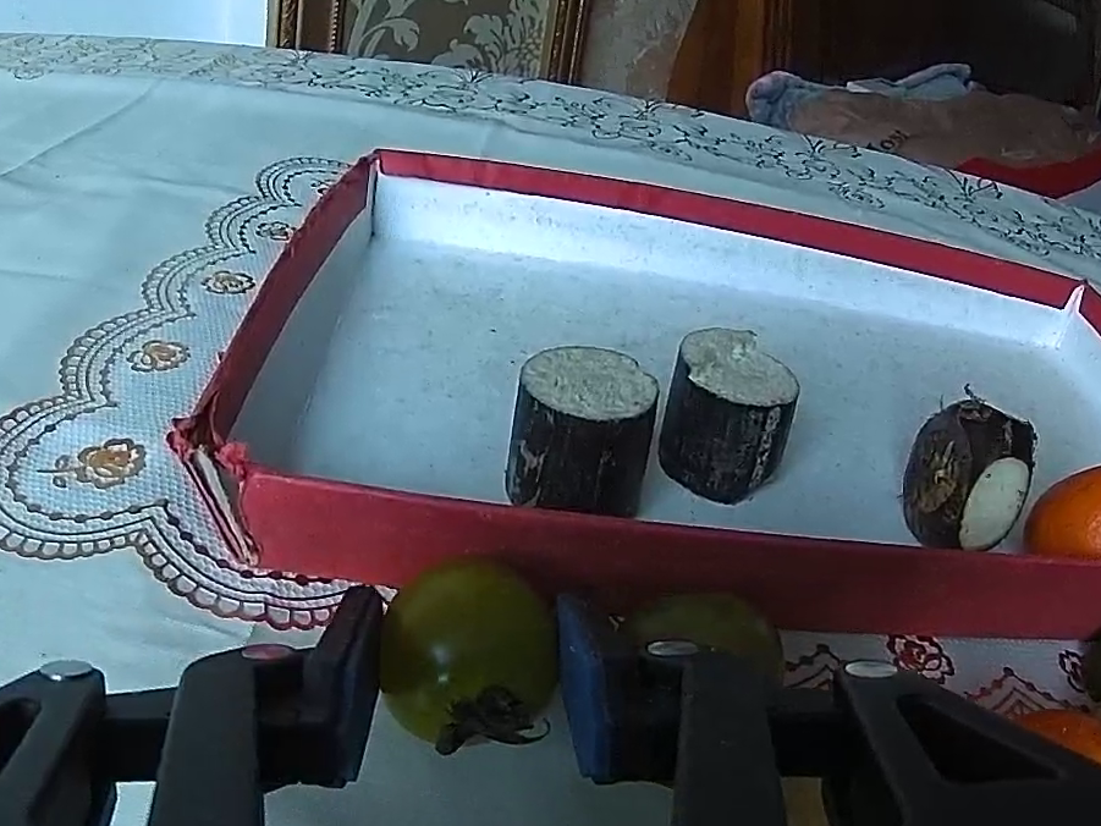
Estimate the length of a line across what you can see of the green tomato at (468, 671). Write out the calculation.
Actual span ≈ 3.0 cm
Endpoints: (468, 561), (468, 742)
Span in pixels = 742 − 561 = 181 px
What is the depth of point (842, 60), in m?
1.27
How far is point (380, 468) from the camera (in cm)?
23.1
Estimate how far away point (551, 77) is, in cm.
106.4
